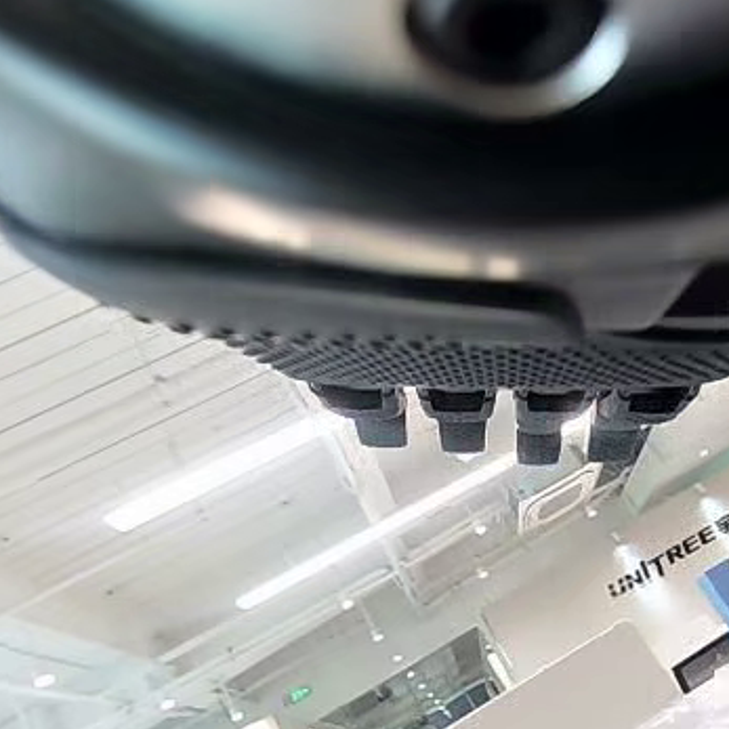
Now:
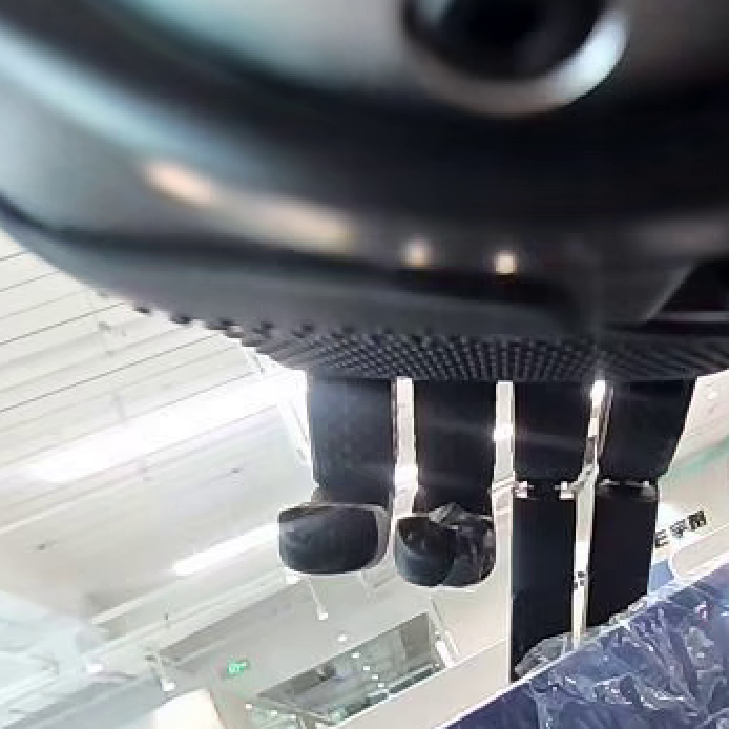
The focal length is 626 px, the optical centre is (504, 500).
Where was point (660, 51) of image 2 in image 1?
on the gripper
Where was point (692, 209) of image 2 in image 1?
on the gripper
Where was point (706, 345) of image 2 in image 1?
on the gripper
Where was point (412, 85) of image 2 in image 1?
on the gripper
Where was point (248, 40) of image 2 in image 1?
on the gripper
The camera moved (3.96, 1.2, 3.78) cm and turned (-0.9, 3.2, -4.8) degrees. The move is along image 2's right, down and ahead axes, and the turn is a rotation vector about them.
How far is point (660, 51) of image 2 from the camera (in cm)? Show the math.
Same point in image 1: it moves with the camera, so can't triangulate
Estimated depth ~ 3.8 cm
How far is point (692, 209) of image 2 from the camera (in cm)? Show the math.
Same point in image 1: it moves with the camera, so can't triangulate
Estimated depth ~ 4.6 cm
